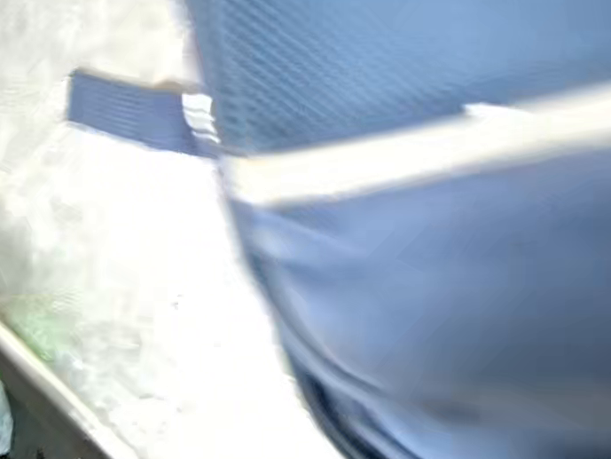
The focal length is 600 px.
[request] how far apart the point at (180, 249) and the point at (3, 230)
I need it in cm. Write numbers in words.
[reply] Thirteen centimetres
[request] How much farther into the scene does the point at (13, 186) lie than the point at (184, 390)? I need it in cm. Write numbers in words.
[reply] Seven centimetres
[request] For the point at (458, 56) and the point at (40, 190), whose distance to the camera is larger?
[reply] The point at (40, 190)
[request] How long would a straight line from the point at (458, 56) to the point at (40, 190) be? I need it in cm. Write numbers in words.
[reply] Twenty-nine centimetres
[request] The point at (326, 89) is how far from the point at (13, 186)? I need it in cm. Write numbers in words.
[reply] Twenty-eight centimetres
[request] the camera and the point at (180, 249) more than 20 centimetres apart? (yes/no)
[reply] Yes
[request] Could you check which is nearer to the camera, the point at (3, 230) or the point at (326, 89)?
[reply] The point at (326, 89)
